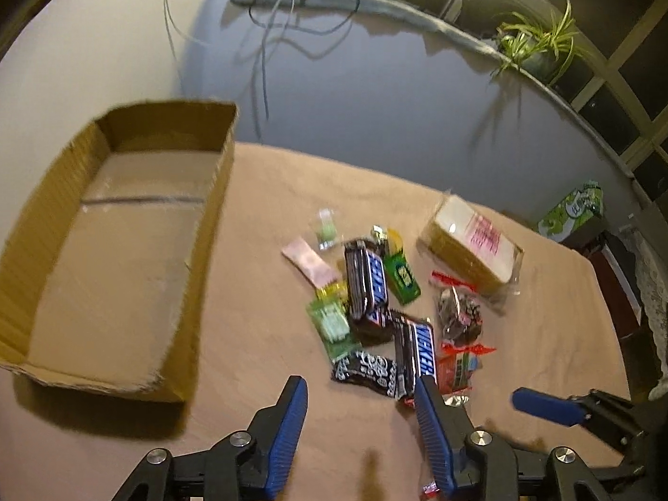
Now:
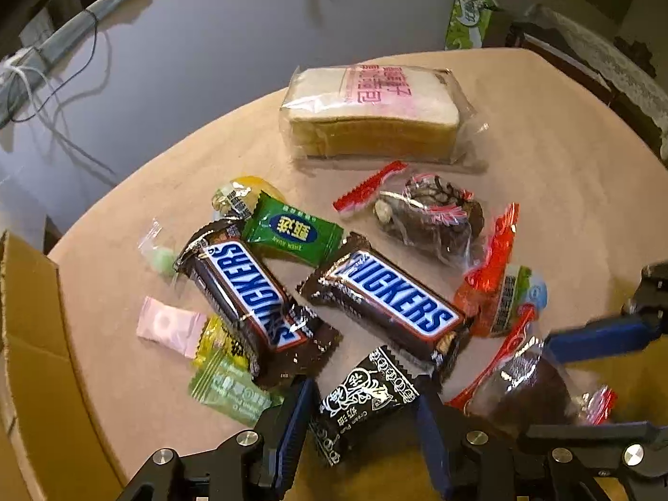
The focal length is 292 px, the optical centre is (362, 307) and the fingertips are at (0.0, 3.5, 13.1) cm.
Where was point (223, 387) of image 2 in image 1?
[326, 314]
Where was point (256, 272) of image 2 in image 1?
[382, 280]
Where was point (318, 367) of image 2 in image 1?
[374, 342]
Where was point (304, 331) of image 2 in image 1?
[382, 321]
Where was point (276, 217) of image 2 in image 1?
[400, 265]
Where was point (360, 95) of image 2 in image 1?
[473, 237]
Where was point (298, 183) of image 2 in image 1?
[413, 253]
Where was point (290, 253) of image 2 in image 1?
[396, 285]
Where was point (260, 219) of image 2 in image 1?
[394, 259]
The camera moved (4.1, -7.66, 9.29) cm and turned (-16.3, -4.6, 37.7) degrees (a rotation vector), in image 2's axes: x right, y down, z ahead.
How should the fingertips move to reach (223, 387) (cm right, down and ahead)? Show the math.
Match in image 1: (326, 314)
Lens distortion: noticeable, but triangulation still works here
Corrected for the turn = (326, 314) rotated by (16.3, 4.6, -37.7) degrees = (333, 249)
Parallax in y = 249 - 387 = -138 px
Pixels from centre = 249 - 307 = -58 px
Depth = (focal length * move down - pixels from centre * move ahead) / parallax = (292 * (-7.66) - (-58) * 9.29) / (-138) = (-2236.72 - (-538.82)) / (-138) = -1697.9 / (-138) = 12.3 cm
Right of the camera: about -6.6 cm
Down from the camera: about 3.8 cm
From the fingertips = (right, down, depth) - fingertips = (-6.6, 3.8, 12.3) - (0.0, 3.5, 13.1) = (-6.6, 0.3, -0.8) cm
Between the fingers? no
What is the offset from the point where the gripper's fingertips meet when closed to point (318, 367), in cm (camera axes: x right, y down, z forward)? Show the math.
Match in image 1: (374, 342)
Lens distortion: small
Corrected for the turn = (374, 342) rotated by (16.3, 4.6, -37.7) degrees = (389, 242)
Parallax in y = 242 - 367 = -125 px
Pixels from centre = 242 - 307 = -65 px
Depth = (focal length * move down - pixels from centre * move ahead) / parallax = (292 * (-7.66) - (-65) * 9.29) / (-125) = (-2236.72 - (-603.85)) / (-125) = -1632.87 / (-125) = 13.1 cm
Right of the camera = (x - centre x) * depth / focal length = (318 - 362) * 13.1 / 292 = -2.0 cm
Down from the camera = (y - centre y) * depth / focal length = (367 - 307) * 13.1 / 292 = 2.7 cm
From the fingertips = (right, down, depth) - fingertips = (-2.0, 2.7, 13.1) - (0.0, 3.5, 13.1) = (-2.0, -0.8, 0.0) cm
Between the fingers? maybe
